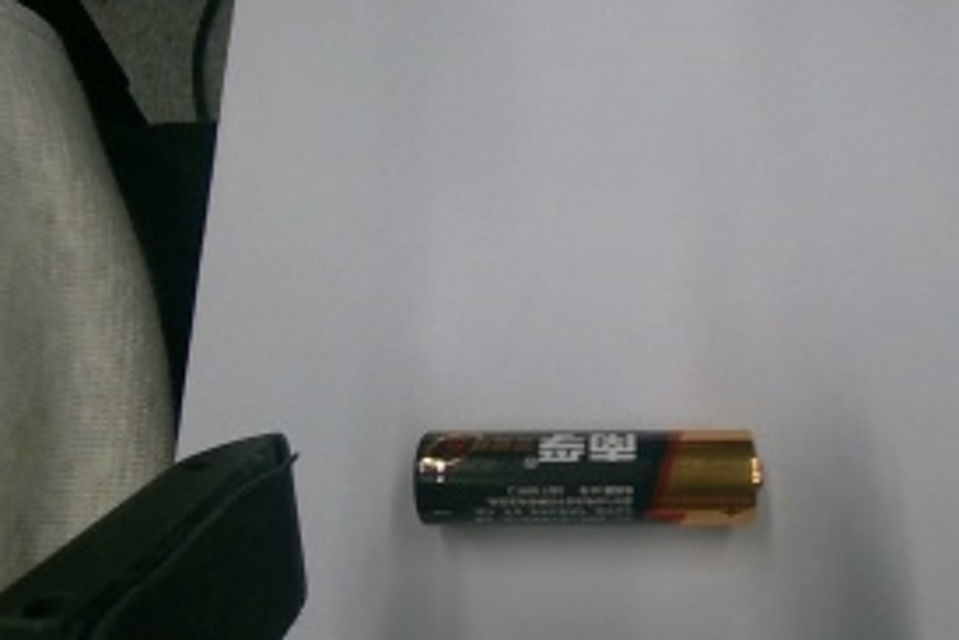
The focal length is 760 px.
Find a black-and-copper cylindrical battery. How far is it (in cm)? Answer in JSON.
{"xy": [495, 473], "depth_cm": 10.8}
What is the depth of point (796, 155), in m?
0.13
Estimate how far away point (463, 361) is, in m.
0.13
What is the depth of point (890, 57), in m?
0.14
